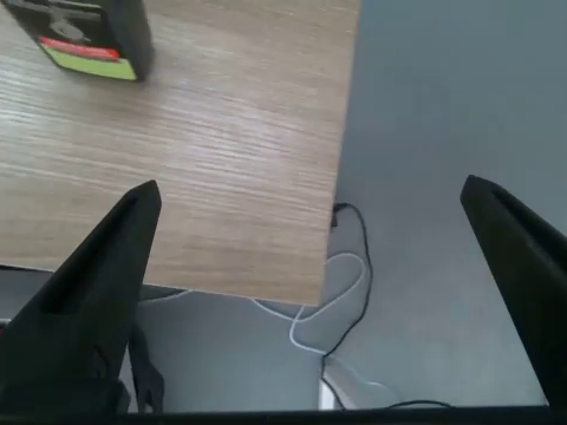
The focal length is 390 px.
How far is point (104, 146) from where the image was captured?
0.275 m

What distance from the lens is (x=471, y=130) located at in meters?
1.207

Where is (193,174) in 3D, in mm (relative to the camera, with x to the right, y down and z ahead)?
(-67, -29, 287)

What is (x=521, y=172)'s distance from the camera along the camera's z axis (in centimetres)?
122.4

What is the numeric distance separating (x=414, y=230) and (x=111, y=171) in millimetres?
983

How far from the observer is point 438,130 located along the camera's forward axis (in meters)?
1.177

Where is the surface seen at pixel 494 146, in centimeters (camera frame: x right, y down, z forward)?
(66.3, -20.7, 121.8)

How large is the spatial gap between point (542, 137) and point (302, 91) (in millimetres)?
1273

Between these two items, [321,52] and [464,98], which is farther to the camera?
[464,98]

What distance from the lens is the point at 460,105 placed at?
3.965ft

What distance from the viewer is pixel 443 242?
1.131 meters

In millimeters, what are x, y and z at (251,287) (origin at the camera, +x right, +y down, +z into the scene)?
(-24, 56, 288)

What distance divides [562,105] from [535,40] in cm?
24.2

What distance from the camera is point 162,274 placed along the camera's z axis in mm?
275

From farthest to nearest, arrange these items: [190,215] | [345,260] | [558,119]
[558,119]
[345,260]
[190,215]

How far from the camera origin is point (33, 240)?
0.845 feet

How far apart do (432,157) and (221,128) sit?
1.003 m

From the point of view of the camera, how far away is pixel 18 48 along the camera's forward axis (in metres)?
0.269

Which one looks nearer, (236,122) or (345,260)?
(236,122)

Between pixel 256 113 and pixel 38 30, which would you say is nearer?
pixel 38 30

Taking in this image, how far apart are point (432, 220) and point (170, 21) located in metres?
1.004

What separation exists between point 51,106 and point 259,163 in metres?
0.153

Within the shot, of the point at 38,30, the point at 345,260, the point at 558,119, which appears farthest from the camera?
the point at 558,119
